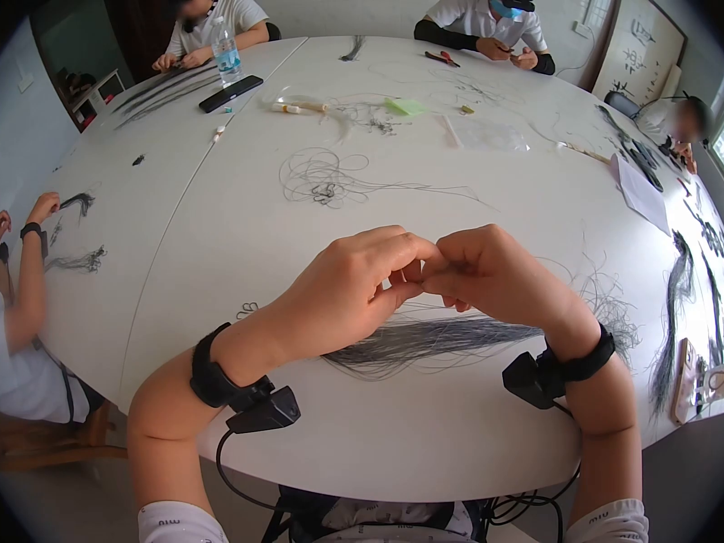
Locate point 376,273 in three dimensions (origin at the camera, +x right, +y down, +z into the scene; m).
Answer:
(0.008, 0.001, 0.164)

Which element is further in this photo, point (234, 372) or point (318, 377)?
point (318, 377)

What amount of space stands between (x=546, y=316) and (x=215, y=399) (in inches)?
9.75

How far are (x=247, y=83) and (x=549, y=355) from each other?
0.81 meters

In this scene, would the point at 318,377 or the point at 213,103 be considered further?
the point at 213,103

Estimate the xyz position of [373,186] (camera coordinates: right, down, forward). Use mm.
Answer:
(15, -117, 368)

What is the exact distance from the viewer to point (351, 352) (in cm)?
27.5

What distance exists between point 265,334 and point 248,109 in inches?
21.05

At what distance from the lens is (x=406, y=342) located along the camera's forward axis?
27.9cm

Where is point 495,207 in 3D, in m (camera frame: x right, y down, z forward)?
(0.188, -0.090, 0.352)

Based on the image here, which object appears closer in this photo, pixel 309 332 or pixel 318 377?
pixel 309 332

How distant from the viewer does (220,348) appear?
17.6cm

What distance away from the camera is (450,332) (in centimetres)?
28.3

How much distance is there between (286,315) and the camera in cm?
17.0

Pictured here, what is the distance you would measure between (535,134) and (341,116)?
1.336 ft

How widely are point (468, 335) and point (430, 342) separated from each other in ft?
0.14

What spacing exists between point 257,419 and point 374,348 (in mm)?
138

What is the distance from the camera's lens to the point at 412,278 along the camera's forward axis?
21.0cm

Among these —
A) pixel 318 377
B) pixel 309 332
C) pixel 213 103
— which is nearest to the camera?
pixel 309 332

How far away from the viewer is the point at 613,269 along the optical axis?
31.1 centimetres

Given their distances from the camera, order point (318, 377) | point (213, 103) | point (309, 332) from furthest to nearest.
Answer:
point (213, 103) → point (318, 377) → point (309, 332)

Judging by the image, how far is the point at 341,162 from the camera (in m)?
0.39

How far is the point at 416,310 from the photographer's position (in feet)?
0.98
